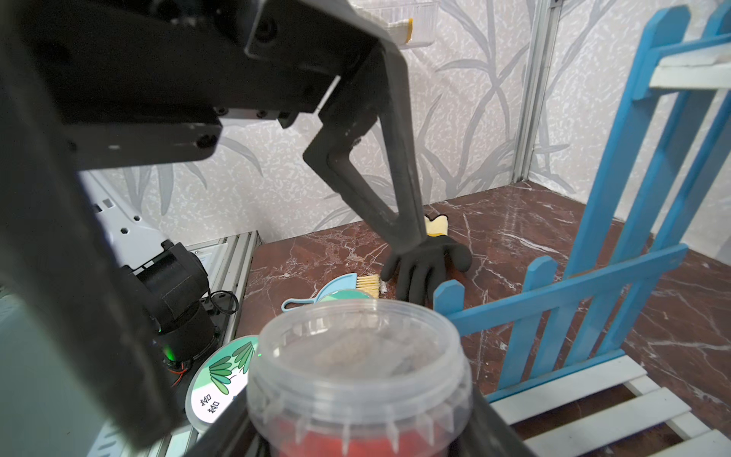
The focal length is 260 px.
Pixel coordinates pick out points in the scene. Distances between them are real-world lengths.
Please give distance of point (197, 271) from point (189, 365). Reply in plain English.
The straight-line distance between point (197, 271) and point (189, 365) is 11.9 centimetres.
Could you figure out which of point (197, 271) and point (430, 281) is farther away? Reply in plain English.
For point (197, 271) versus point (430, 281), the deeper object is point (430, 281).
Which is the closer of the two, point (626, 105) or point (79, 138)? Reply in plain English.
In the depth comparison of point (626, 105) and point (79, 138), the closer one is point (79, 138).
does point (189, 365) sit closer to the lens than point (633, 75) does
(Y/N)
N
please estimate depth for point (289, 203)
Reply in plain English.
In camera coordinates, point (289, 203) has a depth of 63.8 centimetres.
